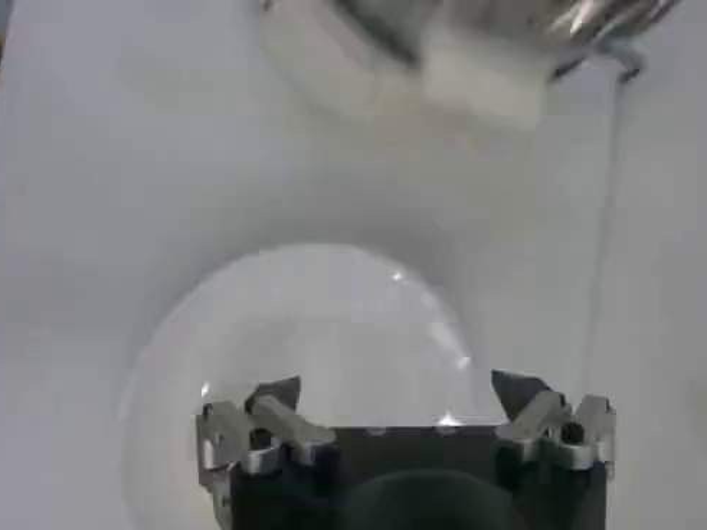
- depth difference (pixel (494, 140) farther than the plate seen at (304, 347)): 8 cm
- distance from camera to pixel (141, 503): 36 cm
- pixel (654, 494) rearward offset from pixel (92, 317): 7 cm
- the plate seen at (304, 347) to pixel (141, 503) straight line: 17 cm
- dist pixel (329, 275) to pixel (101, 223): 18 cm
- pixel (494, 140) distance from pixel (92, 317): 41 cm
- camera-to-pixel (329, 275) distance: 41 cm
